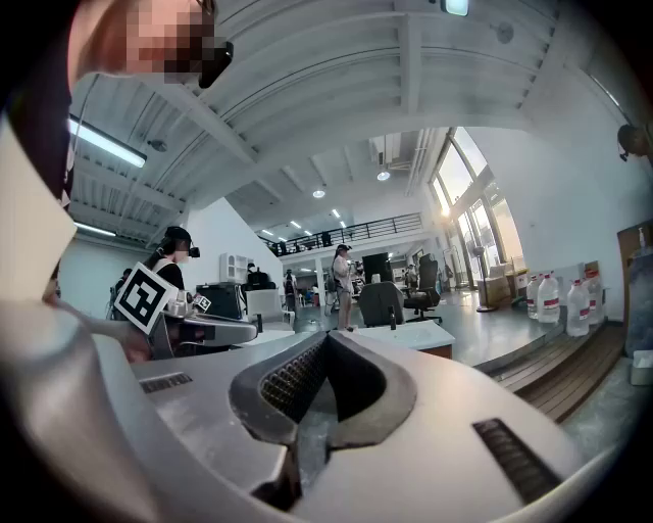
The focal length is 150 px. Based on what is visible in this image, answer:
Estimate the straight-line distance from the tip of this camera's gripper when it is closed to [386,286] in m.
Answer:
1.447

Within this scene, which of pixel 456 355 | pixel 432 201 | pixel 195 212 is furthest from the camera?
pixel 432 201

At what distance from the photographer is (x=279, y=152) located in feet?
5.416

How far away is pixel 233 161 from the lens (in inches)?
70.16

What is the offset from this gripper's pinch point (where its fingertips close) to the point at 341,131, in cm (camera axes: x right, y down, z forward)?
(15.1, -142.7, 132.2)

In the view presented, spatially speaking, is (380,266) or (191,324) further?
(380,266)

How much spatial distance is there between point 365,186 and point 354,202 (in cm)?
107.9

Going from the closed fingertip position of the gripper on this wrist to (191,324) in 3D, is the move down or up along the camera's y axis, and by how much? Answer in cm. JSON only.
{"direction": "down", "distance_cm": 3.5}

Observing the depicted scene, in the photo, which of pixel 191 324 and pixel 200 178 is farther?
pixel 200 178

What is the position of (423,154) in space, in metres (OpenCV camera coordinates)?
(3.421, -3.621, 4.419)

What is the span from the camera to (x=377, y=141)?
169.76 inches

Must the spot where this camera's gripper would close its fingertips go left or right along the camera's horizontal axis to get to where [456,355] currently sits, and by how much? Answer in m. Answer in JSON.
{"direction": "right", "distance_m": 1.249}

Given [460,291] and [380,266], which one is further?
[460,291]

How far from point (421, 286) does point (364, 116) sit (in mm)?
2571

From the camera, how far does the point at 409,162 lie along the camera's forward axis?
17.791ft

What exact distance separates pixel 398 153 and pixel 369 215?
9.750ft

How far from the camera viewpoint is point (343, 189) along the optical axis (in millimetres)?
7505

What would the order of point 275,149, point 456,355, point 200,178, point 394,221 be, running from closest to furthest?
point 456,355 → point 275,149 → point 200,178 → point 394,221

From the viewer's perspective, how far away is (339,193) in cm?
751.6

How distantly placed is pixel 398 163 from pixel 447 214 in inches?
112.06

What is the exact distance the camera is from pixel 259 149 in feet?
5.602

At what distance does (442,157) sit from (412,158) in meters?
1.353

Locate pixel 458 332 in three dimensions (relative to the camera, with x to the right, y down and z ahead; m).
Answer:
(1.721, 1.009, 1.556)

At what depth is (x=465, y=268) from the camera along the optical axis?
3.970m

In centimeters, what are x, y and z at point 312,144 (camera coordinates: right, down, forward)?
(-17.7, -128.1, 154.8)

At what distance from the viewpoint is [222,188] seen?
197.9 centimetres

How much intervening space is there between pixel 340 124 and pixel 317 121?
26.6 cm
